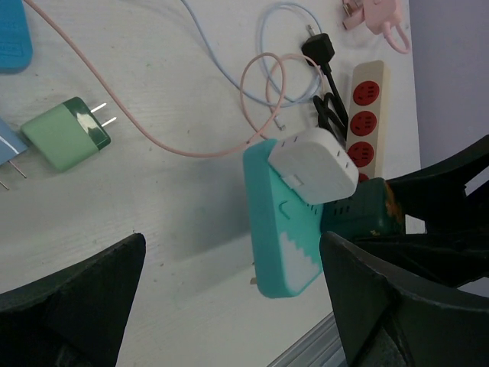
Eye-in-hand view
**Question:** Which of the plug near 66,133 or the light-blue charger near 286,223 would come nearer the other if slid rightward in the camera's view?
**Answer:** the plug

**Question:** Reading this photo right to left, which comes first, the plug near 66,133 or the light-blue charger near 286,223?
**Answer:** the light-blue charger

